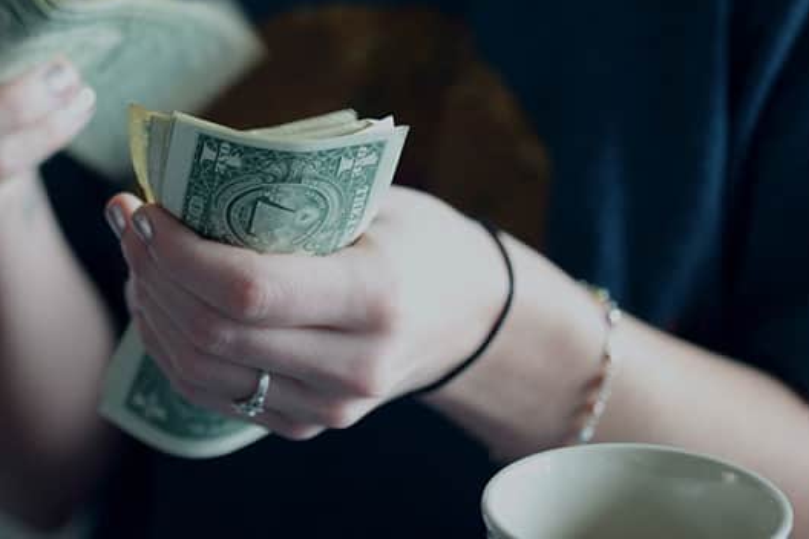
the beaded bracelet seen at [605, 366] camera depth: 30.0 inches
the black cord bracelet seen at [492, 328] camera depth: 28.9 inches
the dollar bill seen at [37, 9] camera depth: 28.9 inches
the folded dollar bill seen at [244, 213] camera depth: 26.1 inches
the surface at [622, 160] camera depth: 33.8 inches
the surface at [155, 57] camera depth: 32.7 inches
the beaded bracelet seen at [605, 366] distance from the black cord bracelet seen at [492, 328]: 2.0 inches
